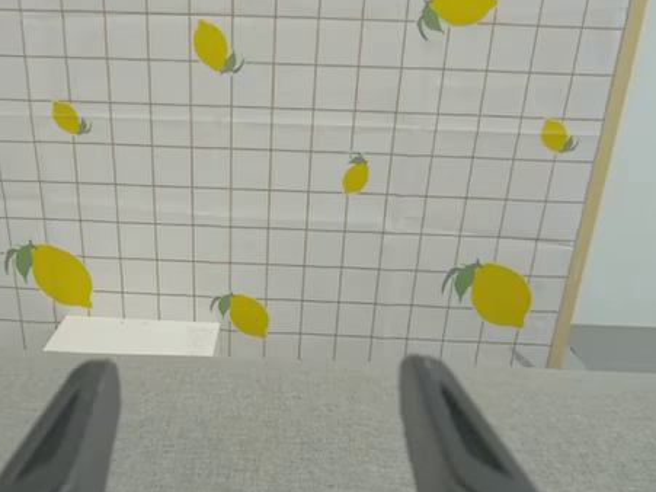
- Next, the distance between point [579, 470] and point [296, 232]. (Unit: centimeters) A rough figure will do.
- Approximately 62 cm.
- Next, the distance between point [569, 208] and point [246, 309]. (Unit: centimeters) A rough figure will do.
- Approximately 43 cm.
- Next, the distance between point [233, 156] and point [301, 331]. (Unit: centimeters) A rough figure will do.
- Approximately 26 cm.
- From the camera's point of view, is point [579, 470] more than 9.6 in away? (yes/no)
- yes
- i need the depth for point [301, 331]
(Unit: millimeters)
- Point [301, 331] sits about 988 mm away.
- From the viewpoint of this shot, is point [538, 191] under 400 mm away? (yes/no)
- no
